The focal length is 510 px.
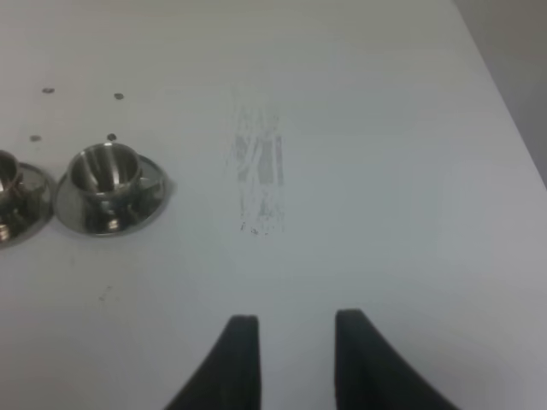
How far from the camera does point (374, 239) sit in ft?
1.426

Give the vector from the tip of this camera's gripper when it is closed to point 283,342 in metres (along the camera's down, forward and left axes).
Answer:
(0.067, 0.254, -0.004)

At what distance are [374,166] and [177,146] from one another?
7.49 inches

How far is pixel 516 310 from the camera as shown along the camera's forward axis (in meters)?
0.395

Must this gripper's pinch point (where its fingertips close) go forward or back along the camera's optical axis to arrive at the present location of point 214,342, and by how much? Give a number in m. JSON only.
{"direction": "forward", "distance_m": 0.251}

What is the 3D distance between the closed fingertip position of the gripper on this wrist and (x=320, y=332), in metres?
0.269

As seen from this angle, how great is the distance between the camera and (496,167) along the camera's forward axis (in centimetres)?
49.2

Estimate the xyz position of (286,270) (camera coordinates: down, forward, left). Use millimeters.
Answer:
(50, 413, -12)

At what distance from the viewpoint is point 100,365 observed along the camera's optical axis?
0.358 feet

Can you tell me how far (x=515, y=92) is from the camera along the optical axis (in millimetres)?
563

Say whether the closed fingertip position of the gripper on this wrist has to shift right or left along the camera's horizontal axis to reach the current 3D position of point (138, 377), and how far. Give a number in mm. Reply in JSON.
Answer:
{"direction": "left", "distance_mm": 96}

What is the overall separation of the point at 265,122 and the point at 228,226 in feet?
0.447

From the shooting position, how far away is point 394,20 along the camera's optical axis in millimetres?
649

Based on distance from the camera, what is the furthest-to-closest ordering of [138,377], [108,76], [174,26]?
[174,26]
[108,76]
[138,377]

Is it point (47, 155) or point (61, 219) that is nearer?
point (61, 219)

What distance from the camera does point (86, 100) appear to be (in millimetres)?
537

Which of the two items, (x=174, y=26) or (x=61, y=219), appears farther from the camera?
(x=174, y=26)

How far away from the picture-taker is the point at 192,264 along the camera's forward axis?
415mm

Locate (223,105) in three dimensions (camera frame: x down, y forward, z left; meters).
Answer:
(-0.107, 0.538, 0.050)

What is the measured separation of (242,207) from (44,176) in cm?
17.8

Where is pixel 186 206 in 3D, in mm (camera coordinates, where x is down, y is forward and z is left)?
(-2, 453, 75)

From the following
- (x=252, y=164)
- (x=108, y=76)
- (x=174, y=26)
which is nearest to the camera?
(x=252, y=164)

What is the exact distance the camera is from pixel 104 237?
1.402 ft

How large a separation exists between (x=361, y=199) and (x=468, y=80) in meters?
0.222

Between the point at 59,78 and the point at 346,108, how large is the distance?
12.16 inches

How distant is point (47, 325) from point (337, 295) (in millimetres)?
216

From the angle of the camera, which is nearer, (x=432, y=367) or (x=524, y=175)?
(x=432, y=367)
